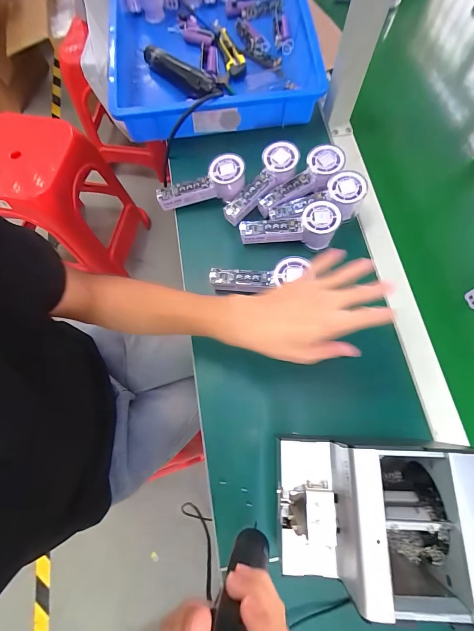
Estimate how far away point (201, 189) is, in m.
0.475
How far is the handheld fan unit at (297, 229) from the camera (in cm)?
47.0
